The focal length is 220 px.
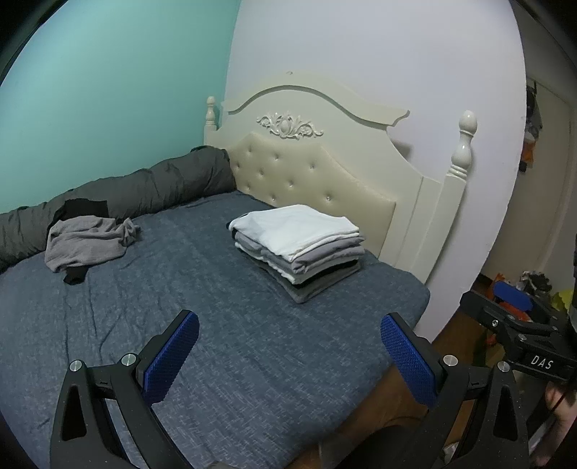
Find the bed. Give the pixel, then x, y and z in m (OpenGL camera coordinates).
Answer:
(252,361), at (-0.078, -0.241, -0.411)

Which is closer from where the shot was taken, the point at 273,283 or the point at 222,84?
the point at 273,283

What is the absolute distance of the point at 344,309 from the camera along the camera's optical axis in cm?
54.8

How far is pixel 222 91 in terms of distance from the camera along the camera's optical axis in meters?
1.21

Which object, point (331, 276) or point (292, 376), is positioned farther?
point (331, 276)

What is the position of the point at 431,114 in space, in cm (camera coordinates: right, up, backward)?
(47.3, 43.5, -54.3)

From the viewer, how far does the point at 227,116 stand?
1.10 metres

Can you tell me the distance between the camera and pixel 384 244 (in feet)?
2.46

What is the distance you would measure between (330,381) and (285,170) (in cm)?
80.8

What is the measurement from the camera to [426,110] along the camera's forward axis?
0.55 meters

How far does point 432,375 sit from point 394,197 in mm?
701

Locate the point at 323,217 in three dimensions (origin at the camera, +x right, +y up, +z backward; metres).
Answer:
(0.094, 0.078, -0.640)

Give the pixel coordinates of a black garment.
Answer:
(78, 276)

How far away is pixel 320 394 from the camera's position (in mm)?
353

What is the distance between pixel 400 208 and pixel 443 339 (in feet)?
2.71

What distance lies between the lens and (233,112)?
1040 millimetres

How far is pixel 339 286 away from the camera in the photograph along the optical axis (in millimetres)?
619

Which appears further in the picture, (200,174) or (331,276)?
(200,174)

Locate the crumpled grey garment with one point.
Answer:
[87,244]

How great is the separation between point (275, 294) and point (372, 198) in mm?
447

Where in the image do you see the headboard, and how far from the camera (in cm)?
[325, 173], 80.5 cm
